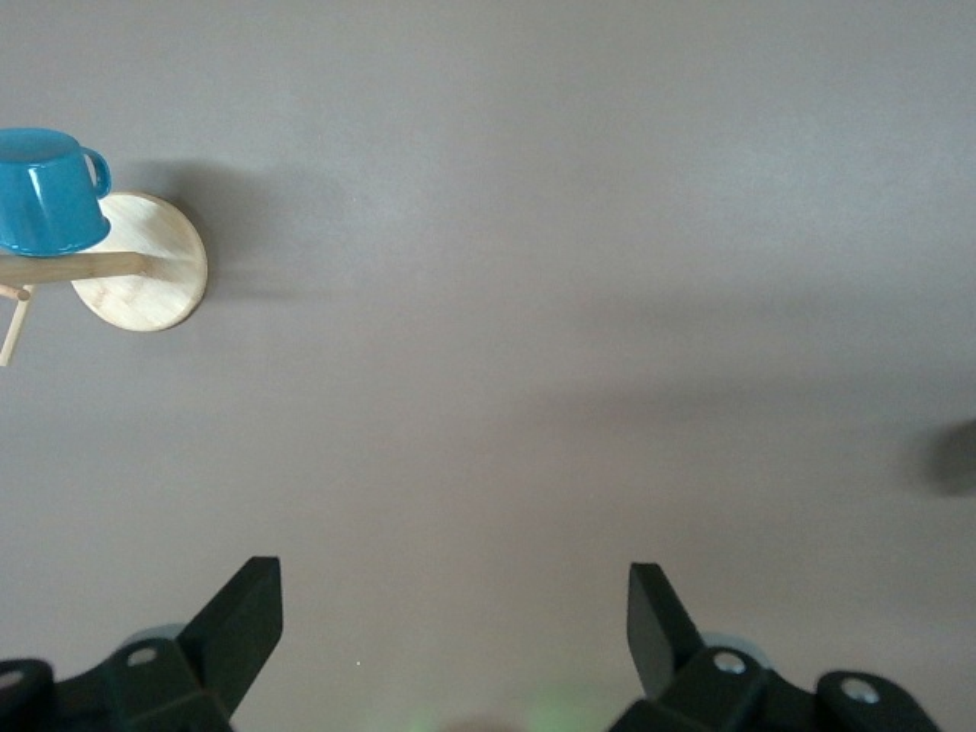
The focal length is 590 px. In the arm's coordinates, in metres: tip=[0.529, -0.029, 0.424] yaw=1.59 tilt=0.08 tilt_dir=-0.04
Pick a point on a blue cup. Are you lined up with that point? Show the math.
Blue cup: at (52, 217)
Going straight down, the gripper lands at: (484, 361)
Offset right in the picture ≈ -0.300 m
Offset up in the picture ≈ 0.135 m
Picture right, in the arm's axes = (cos(yaw), sin(yaw)) = (cos(1.59), sin(1.59)) = (-0.019, 1.000)
Picture up, in the arm's axes = (-sin(yaw), cos(yaw)) = (-1.000, -0.019)
Move = offset right × picture right + offset up × picture up = -0.300 × (-0.019, 1.000) + 0.135 × (-1.000, -0.019) = (-0.129, -0.303) m
Target = tip + move = (0.529, -0.029) + (-0.129, -0.303) = (0.400, -0.332) m
Length of the move = √((-0.129)² + (-0.303)²) = 0.329 m
Lined up (within 0.02 m)? 0.329 ≥ 0.02, so no
